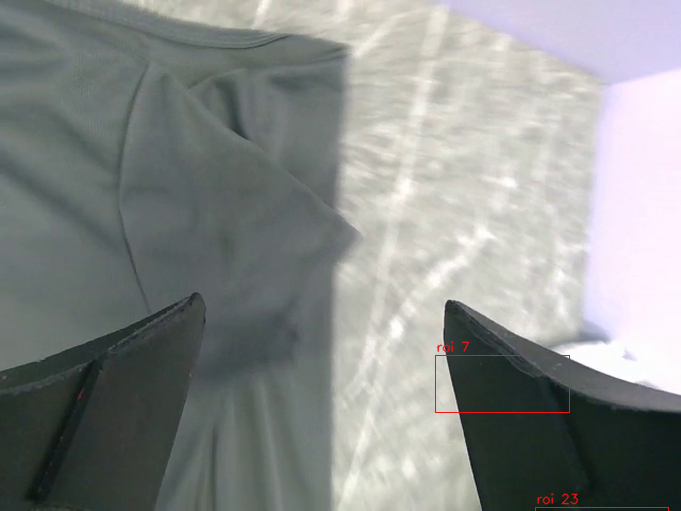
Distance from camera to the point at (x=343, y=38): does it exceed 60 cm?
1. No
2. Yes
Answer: 1
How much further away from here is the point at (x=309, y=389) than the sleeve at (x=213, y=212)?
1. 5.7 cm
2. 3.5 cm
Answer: 1
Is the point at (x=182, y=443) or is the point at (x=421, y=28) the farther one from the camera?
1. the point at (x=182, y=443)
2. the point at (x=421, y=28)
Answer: 2
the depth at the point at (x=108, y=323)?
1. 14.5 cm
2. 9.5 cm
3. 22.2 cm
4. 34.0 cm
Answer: 3
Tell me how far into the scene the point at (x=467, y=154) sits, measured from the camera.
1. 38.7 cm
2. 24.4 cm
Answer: 1
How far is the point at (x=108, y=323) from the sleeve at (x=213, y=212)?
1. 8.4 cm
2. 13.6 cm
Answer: 1
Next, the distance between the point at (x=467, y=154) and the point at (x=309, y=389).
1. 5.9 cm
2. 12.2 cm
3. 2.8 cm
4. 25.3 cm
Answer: 4
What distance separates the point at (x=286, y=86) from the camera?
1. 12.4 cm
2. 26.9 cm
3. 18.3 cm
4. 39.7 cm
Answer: 2
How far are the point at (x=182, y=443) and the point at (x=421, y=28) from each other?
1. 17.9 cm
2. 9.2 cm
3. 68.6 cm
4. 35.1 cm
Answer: 4
